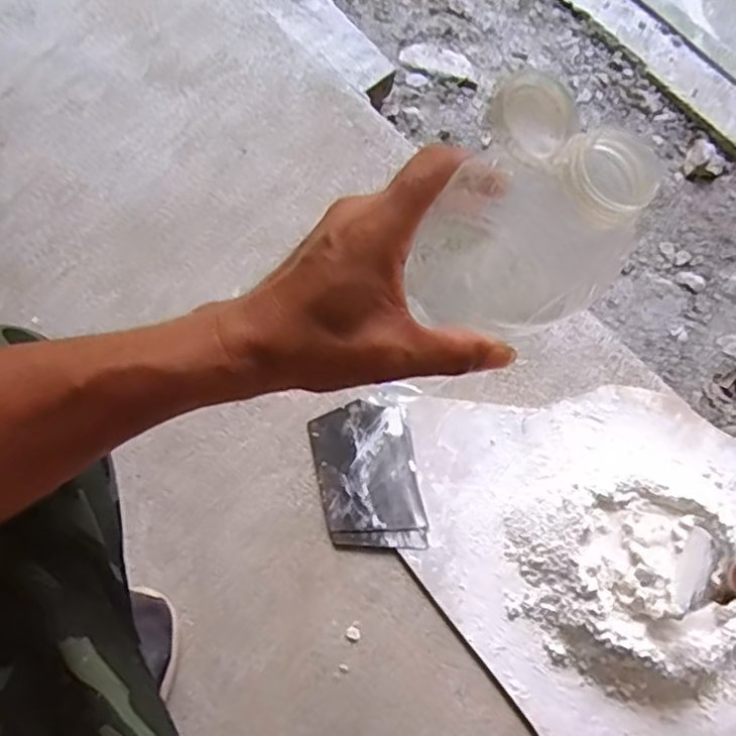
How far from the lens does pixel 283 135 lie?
30.36 inches

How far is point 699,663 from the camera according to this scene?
1.954 feet

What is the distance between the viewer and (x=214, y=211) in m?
0.736

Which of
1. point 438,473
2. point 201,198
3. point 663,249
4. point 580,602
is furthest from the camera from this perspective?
point 663,249

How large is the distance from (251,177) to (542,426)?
438 millimetres

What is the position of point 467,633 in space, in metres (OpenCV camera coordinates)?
(0.097, 0.259, 0.624)

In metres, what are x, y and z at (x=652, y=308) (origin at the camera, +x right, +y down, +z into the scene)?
(0.437, -0.092, 0.982)

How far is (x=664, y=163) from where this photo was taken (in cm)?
104.4

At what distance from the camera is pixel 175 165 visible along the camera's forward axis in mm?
750

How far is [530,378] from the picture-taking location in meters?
0.700

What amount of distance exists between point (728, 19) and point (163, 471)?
1143mm

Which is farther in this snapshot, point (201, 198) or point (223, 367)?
point (201, 198)

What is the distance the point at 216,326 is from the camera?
0.294 meters

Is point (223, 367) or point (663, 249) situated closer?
point (223, 367)

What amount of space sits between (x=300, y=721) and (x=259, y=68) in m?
0.731

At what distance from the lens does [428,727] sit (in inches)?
23.94

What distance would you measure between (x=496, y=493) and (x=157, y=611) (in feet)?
1.145

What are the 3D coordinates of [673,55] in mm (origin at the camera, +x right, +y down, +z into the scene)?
(504, -514, 1054)

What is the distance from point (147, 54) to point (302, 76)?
0.634 ft

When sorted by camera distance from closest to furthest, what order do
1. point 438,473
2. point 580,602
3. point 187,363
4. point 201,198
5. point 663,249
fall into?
point 187,363 → point 580,602 → point 438,473 → point 201,198 → point 663,249

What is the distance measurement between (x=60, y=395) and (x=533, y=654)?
1.710ft

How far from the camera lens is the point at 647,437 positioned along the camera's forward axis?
2.227 ft
